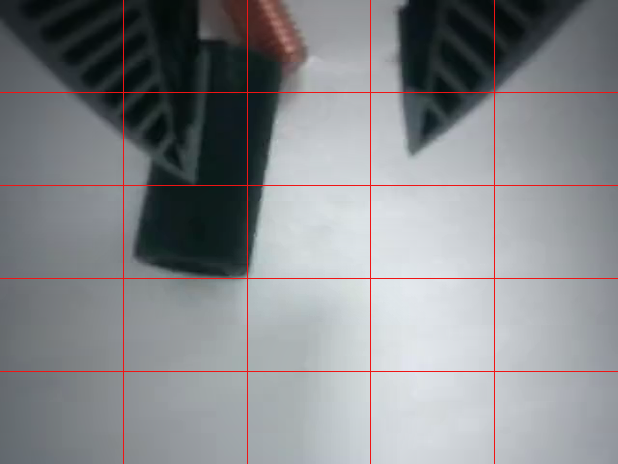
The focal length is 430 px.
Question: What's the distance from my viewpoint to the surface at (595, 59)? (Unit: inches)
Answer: 5

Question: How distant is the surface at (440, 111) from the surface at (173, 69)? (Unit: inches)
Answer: 2

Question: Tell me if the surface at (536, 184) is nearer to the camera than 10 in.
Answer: Yes.

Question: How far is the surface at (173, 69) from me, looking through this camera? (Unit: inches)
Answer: 3

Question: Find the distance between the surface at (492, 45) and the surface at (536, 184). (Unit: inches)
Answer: 3

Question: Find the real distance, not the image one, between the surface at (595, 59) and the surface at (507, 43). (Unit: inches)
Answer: 3

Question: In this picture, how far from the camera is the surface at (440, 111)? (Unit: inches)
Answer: 3

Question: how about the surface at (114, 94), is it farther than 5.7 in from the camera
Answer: No.

